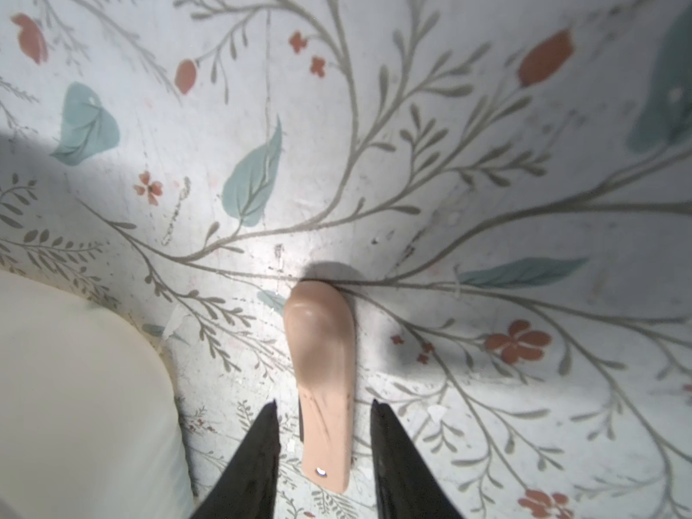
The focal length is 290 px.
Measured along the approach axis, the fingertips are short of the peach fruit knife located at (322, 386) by 7 mm.
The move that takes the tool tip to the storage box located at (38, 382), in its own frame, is 93 mm to the left, 12 mm up and 2 mm forward.
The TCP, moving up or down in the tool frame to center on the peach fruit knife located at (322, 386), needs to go 6 mm up.
